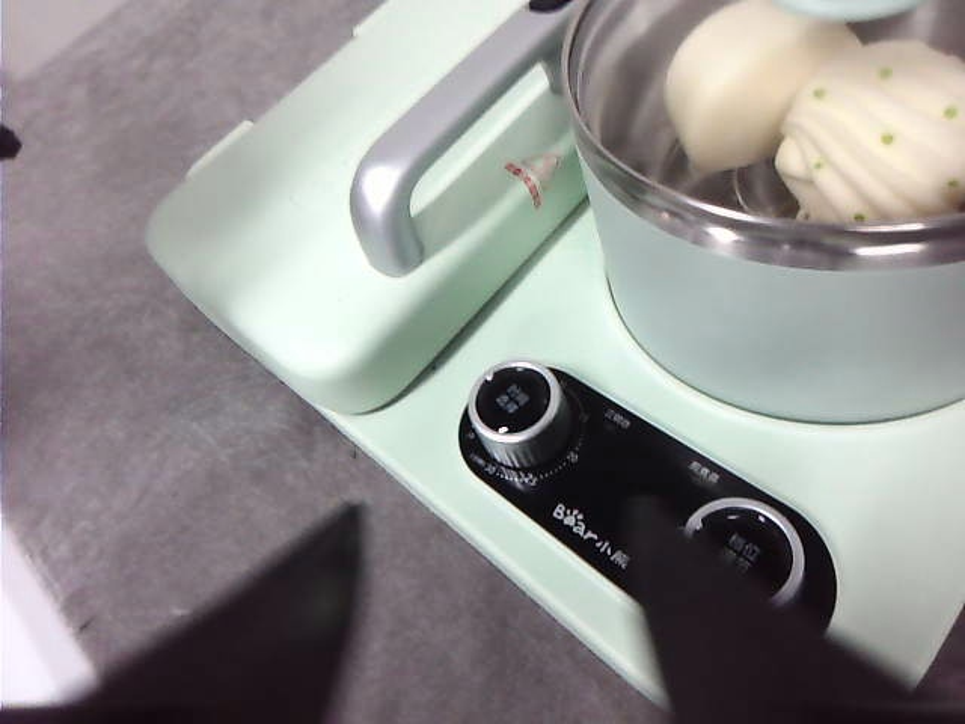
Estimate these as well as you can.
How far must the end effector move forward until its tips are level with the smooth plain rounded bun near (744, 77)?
0.131 m
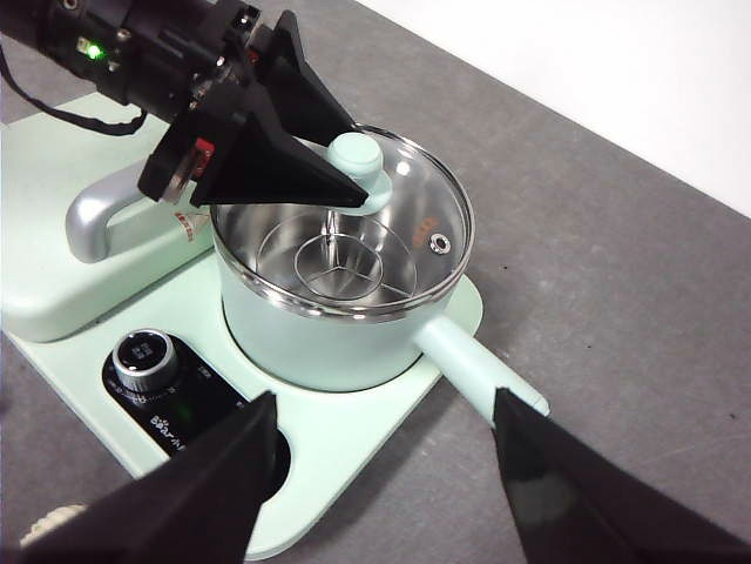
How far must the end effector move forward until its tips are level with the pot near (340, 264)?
0.221 m
